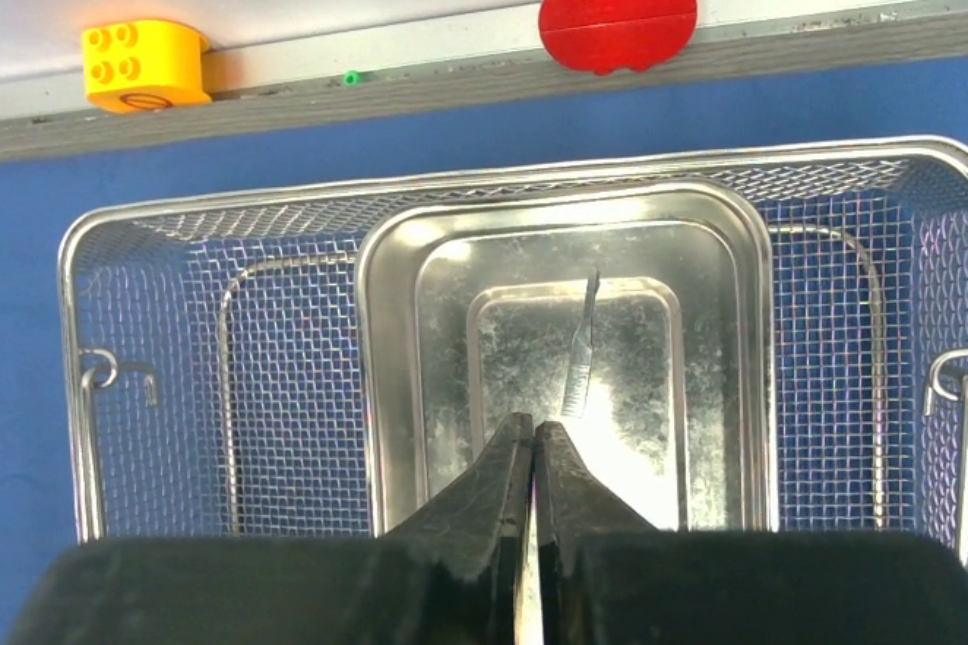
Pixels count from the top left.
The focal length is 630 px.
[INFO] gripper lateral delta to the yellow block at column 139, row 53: 19.5 centimeters left
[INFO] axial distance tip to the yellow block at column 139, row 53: 23.1 centimeters
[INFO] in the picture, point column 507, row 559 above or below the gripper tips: below
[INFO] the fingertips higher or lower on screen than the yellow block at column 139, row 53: lower
